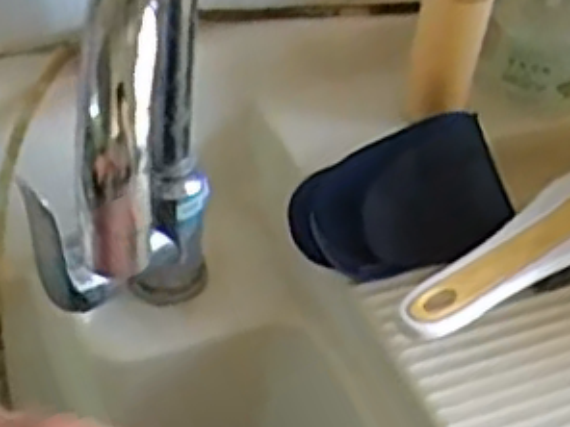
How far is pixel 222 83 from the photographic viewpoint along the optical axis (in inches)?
27.62

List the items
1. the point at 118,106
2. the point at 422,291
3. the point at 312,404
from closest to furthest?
the point at 118,106
the point at 422,291
the point at 312,404

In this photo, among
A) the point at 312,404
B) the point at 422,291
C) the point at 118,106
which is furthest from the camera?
the point at 312,404

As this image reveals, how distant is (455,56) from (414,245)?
0.388ft

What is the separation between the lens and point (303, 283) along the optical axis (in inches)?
25.60

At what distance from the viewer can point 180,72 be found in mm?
539

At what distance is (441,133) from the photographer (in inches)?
24.51

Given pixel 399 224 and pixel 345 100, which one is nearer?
pixel 399 224

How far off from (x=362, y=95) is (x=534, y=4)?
120 millimetres

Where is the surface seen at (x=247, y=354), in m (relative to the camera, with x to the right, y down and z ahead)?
(-0.024, 0.091, 0.691)

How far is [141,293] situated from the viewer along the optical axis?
647mm

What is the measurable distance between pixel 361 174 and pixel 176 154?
0.108 m

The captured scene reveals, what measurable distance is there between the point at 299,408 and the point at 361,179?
0.499 ft

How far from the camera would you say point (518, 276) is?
59.6cm

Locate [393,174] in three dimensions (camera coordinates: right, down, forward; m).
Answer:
(0.062, -0.022, 0.617)

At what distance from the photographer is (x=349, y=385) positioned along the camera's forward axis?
620 millimetres

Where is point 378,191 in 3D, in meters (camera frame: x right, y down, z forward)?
(0.053, -0.013, 0.619)

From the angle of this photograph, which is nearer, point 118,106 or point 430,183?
point 118,106

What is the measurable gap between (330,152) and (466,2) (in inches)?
4.91

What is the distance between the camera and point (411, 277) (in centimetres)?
60.9

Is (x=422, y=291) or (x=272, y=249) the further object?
(x=272, y=249)

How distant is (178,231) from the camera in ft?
1.994

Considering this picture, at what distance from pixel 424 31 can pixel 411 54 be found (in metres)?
0.025
